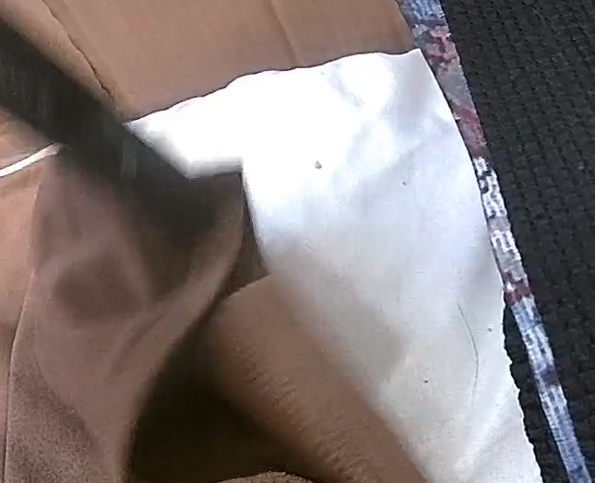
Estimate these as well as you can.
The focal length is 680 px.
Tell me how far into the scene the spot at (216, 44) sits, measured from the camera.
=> 40.0 centimetres
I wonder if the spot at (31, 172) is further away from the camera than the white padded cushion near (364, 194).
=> Yes
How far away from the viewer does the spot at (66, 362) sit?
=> 19.0 centimetres
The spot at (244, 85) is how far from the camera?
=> 36.2 centimetres
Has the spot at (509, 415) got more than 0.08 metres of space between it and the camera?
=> Yes
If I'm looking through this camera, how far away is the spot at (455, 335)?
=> 20.0 centimetres
